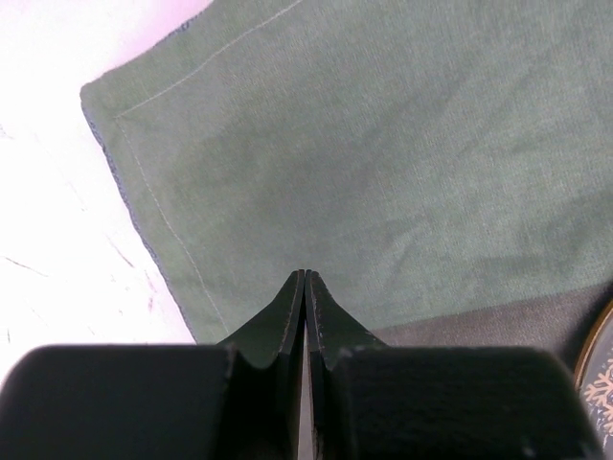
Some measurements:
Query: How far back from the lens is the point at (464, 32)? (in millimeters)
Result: 128 millimeters
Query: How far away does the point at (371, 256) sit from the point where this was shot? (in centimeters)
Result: 16.3 centimeters
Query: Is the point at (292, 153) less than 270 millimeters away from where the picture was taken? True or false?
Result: True
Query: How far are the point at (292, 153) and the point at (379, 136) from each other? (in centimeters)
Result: 3.8 centimeters
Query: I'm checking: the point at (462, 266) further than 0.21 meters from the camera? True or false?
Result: False
